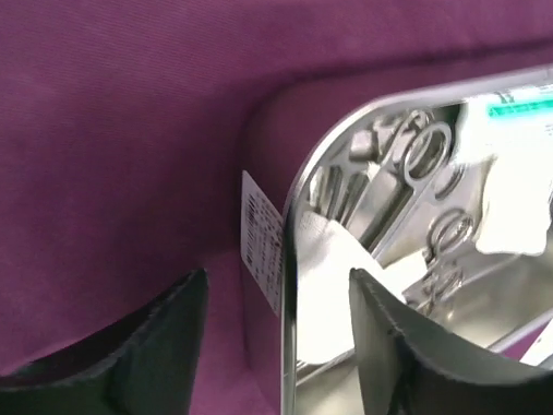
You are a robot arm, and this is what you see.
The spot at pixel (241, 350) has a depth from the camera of 18.4 cm.
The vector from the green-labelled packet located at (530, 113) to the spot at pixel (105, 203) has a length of 18.5 cm.
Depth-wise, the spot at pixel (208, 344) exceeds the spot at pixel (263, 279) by 3.8 cm.
